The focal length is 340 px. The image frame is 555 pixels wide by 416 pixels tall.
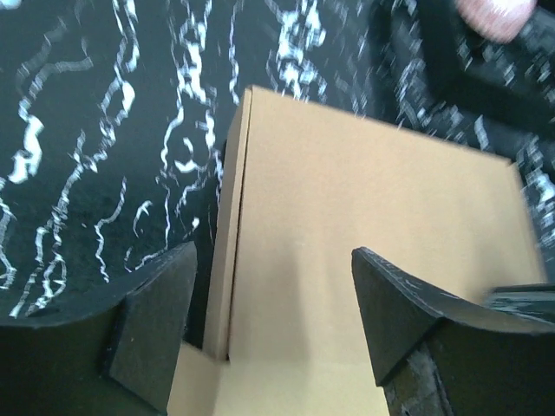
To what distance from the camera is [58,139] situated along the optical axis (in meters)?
0.244

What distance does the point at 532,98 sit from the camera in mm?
360

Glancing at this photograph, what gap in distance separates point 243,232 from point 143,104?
158mm

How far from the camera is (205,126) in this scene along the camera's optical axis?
29.0 centimetres

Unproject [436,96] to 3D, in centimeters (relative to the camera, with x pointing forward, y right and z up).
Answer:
(37.3, 17.6, 12.7)

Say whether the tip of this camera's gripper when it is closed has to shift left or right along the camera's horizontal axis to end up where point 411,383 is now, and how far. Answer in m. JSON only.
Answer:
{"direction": "right", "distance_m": 0.036}

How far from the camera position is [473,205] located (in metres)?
0.277

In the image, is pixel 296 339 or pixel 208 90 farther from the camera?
pixel 208 90

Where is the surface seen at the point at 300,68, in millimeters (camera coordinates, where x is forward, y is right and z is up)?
(355, 23, 150)

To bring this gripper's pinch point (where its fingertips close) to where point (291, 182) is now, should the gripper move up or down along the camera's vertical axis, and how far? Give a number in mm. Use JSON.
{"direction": "up", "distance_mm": 38}

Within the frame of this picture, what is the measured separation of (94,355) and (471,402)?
76 millimetres

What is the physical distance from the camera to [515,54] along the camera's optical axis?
53.2cm

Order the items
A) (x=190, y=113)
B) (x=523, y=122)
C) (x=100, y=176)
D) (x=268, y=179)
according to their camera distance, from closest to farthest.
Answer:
(x=268, y=179)
(x=100, y=176)
(x=190, y=113)
(x=523, y=122)

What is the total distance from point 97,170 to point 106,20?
0.486 feet

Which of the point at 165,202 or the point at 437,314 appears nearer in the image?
the point at 437,314

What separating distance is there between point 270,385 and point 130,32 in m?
0.307

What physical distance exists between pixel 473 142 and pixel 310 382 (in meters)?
0.366

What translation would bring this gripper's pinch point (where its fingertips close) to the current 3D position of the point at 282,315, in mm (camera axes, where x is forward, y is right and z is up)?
(37, 4, -38)

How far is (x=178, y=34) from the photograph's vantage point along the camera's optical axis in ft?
1.037

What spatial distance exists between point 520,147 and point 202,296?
450 mm

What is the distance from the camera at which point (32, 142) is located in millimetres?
237

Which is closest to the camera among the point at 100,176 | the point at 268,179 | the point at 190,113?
the point at 268,179

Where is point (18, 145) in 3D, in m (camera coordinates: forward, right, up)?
(0.233, -0.182, 0.046)

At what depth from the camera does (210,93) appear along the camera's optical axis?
304 millimetres

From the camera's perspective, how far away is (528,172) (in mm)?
429

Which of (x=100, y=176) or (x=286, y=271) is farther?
(x=100, y=176)

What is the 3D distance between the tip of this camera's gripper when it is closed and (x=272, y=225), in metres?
0.057
